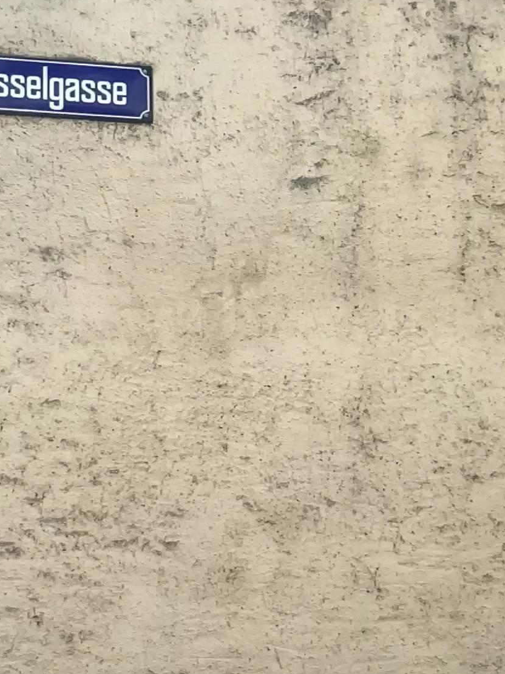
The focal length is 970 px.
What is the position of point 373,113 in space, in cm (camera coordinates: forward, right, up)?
(370, 45, 83)

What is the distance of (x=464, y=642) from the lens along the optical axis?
3.42m

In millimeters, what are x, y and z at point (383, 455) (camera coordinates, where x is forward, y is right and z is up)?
(3472, 465, -421)

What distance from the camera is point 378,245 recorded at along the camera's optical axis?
11.8 ft

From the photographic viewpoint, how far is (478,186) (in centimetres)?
374

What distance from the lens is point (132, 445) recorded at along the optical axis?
327 cm

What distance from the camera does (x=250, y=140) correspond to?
11.7 ft

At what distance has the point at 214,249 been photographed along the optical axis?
3.46 meters

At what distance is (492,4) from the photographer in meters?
3.90

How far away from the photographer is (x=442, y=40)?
12.5ft

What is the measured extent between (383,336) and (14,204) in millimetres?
1384

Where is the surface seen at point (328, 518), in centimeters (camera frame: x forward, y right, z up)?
(338, 26, -63)

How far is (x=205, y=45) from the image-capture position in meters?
3.60

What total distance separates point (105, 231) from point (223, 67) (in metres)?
0.77

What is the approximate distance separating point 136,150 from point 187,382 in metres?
0.84
